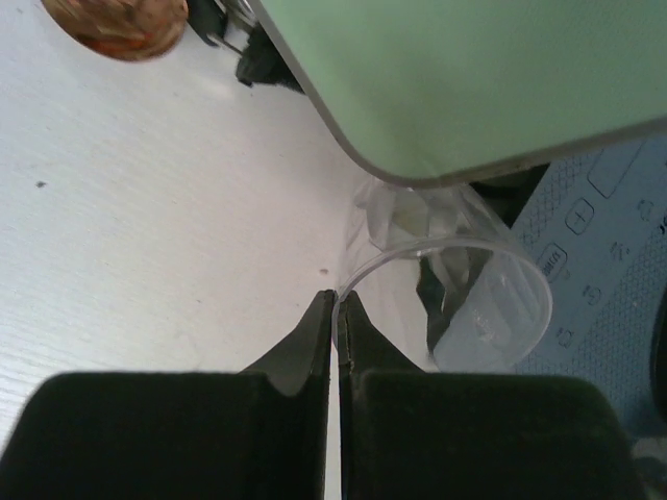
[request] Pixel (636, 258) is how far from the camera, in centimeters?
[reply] 21.5cm
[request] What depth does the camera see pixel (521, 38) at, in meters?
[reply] 0.094m
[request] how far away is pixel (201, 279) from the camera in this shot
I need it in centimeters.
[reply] 18.6cm
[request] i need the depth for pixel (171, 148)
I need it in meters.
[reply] 0.167m
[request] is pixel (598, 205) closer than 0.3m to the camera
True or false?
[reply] true
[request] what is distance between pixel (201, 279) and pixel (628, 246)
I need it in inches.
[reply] 8.5in
